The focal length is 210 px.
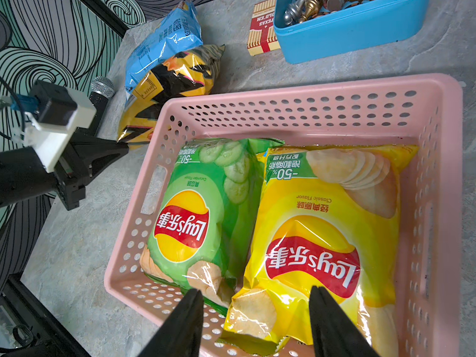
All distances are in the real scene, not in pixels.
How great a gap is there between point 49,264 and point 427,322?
2.224 ft

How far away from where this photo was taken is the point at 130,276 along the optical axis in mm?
300

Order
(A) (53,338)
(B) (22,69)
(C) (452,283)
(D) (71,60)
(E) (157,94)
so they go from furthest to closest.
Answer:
(D) (71,60)
(B) (22,69)
(A) (53,338)
(E) (157,94)
(C) (452,283)

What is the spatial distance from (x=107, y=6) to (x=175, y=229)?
0.75 m

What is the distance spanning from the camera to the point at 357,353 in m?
0.06

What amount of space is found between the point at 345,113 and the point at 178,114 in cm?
23.6

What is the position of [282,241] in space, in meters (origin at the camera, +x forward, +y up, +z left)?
(0.192, -0.053, -0.042)

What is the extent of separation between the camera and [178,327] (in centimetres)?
7.4

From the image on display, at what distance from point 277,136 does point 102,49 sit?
0.70 m

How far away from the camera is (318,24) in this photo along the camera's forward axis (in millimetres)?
270

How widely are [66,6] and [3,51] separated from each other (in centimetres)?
19.9

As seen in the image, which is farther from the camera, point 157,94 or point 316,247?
point 157,94

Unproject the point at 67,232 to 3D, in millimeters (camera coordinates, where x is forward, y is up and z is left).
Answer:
(517, -117, 390)

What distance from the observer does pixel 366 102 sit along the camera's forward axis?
0.21 meters

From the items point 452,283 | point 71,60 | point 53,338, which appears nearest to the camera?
point 452,283

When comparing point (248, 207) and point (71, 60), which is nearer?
point (248, 207)

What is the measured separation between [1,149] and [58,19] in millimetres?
351

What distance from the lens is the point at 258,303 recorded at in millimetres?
199

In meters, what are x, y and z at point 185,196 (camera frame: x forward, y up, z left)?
(0.268, -0.021, 0.064)

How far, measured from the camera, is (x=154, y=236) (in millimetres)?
270

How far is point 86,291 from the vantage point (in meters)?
0.43

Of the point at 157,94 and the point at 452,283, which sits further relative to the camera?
the point at 157,94

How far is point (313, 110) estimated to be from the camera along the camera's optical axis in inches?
9.62
